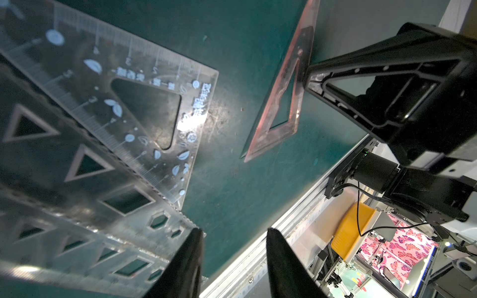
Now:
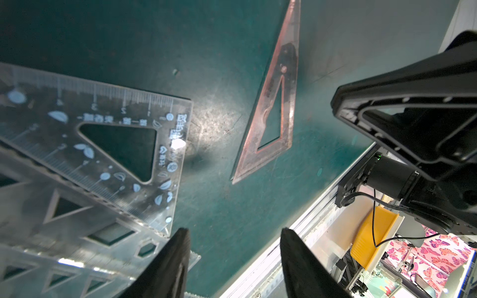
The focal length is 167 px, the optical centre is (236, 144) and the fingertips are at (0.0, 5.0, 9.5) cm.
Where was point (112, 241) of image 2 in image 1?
[128, 209]
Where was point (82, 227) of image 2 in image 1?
[101, 190]
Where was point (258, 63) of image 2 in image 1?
[278, 43]
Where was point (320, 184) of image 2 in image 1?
[314, 174]
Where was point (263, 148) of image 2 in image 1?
[273, 129]
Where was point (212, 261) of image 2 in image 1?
[215, 240]
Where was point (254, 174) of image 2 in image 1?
[261, 156]
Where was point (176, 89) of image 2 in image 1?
[204, 56]
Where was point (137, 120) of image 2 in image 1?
[166, 83]
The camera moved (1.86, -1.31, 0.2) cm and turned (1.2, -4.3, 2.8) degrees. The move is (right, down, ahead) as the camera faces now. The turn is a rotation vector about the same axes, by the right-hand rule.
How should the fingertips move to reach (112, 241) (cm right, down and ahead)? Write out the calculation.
In image 1: (128, 209)
Lens distortion: small
Corrected for the turn = (128, 209) rotated by (-1.2, 4.3, -2.8) degrees = (147, 215)
Parallax in x = 147 − 112 = 35 px
Pixels from centre = 147 − 236 = -89 px
Depth = (focal length × move right − pixels from centre × move ahead) ÷ parallax = (167 × 1.86 − (-89) × 0.2) ÷ 35 = (310.62 − (-17.8)) ÷ 35 = 328.42 ÷ 35 = 9.4 cm
Right of the camera ≈ -7.0 cm
Down from the camera ≈ 5.1 cm
From the fingertips = (right, down, depth) − fingertips = (-7.0, 5.1, 9.4) − (0.0, 5.0, 9.5) = (-7.0, 0.1, -0.1) cm
Is that point where the fingertips would close? no
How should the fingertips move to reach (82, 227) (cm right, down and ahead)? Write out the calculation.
In image 1: (101, 190)
Lens distortion: small
Corrected for the turn = (101, 190) rotated by (-1.2, 4.3, -2.8) degrees = (122, 197)
Parallax in x = 122 − 82 = 40 px
Pixels from centre = 122 − 236 = -114 px
Depth = (focal length × move right − pixels from centre × move ahead) ÷ parallax = (167 × 1.86 − (-114) × 0.2) ÷ 40 = (310.62 − (-22.8)) ÷ 40 = 333.42 ÷ 40 = 8.3 cm
Right of the camera ≈ -7.7 cm
Down from the camera ≈ 3.9 cm
From the fingertips = (right, down, depth) − fingertips = (-7.7, 3.9, 8.3) − (0.0, 5.0, 9.5) = (-7.7, -1.1, -1.2) cm
Is that point where the fingertips would close? no
